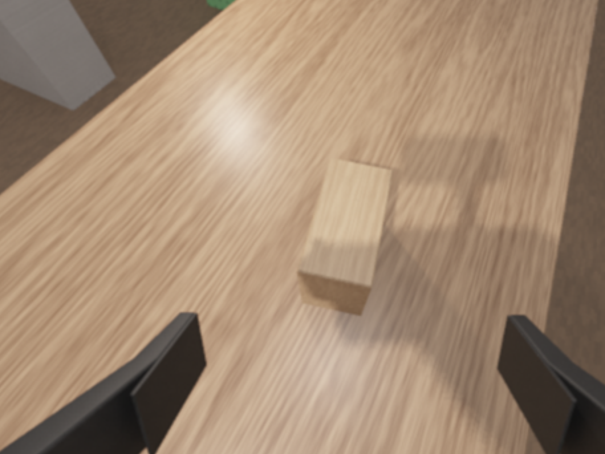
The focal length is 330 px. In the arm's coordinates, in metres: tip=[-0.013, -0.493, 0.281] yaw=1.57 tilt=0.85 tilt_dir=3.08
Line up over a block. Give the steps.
Block: at (344, 238)
Where the gripper would land if lowered vertically: (333, 387)
Gap right in the image ~ 0.003 m
Gap up in the image ~ 0.103 m
Image right, in the arm's axes = (cos(yaw), sin(yaw)) = (cos(1.57), sin(1.57)) = (0.001, 1.000)
Image up, in the arm's axes = (-sin(yaw), cos(yaw)) = (-1.000, 0.001)
Move = gap right * image right + gap up * image up = 0.003 * (0.001, 1.000) + 0.103 * (-1.000, 0.001) = (-0.103, 0.003) m
New position = tip + move = (-0.013, -0.493) + (-0.103, 0.003) = (-0.116, -0.490) m
Distance to move = sqrt((-0.103)**2 + 0.003**2) = 0.103 m
Already lined up (within 0.02 m)? 0.103 >= 0.02, so no
